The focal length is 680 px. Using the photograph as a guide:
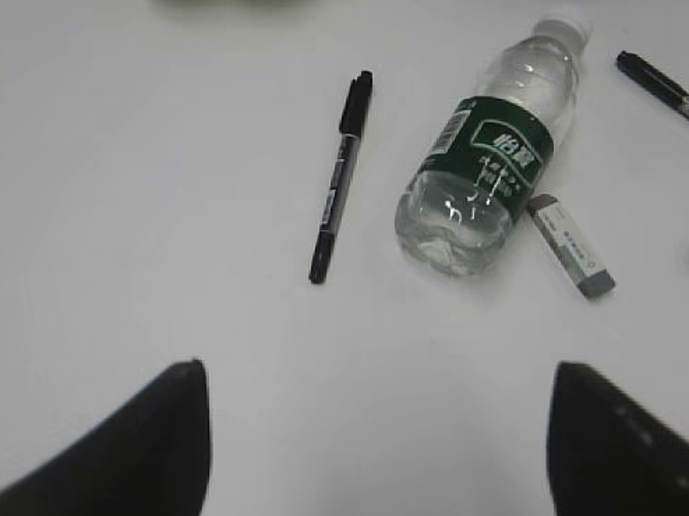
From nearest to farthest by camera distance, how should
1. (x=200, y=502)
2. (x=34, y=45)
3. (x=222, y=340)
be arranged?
(x=200, y=502) < (x=222, y=340) < (x=34, y=45)

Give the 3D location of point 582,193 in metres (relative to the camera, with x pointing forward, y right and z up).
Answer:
(0.391, 0.137, 0.037)

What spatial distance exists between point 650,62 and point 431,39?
0.457ft

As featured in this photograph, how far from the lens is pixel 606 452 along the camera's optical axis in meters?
0.094

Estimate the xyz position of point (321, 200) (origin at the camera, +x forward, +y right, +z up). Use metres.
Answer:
(0.390, -0.013, 0.033)

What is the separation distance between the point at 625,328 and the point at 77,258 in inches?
11.54

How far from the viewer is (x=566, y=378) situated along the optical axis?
0.361 feet

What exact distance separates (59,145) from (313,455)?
23.3 cm

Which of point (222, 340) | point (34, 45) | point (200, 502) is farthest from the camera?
point (34, 45)

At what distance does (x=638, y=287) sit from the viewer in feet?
1.204

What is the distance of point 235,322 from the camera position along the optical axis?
360 millimetres

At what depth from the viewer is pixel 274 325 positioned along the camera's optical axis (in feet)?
1.179

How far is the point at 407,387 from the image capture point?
13.62 inches

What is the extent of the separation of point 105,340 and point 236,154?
5.01 inches

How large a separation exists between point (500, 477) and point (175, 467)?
10.05 inches

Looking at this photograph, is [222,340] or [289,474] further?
[222,340]

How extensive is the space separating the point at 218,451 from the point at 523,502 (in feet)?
0.477

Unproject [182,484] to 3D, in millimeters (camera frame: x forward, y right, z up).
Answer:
(108, -25, -34)

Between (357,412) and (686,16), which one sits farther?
(686,16)

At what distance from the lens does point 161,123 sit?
16.26 inches

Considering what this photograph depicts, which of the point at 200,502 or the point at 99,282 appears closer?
the point at 200,502

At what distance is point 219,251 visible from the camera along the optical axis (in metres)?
0.377

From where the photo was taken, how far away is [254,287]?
36.8 cm
